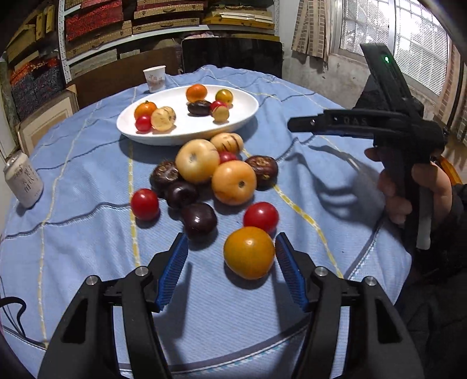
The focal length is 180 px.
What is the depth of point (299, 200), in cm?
17.8
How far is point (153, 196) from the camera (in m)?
0.155
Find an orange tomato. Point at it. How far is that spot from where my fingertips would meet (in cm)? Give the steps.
Where the fingertips would meet: at (230, 238), depth ≈ 13.1 cm
Orange tomato: at (249, 252), depth ≈ 11.1 cm
Forward = object depth - fingertip depth = 11.1 - 13.1 = -2.0 cm
Right of the fingertips ≈ 1.2 cm
Down from the fingertips ≈ 0.4 cm
Straight-line distance = √(forward² + right² + down²) = √((-2.0)² + 1.2² + 0.4²) = 2.4 cm
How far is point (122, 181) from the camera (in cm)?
20.1
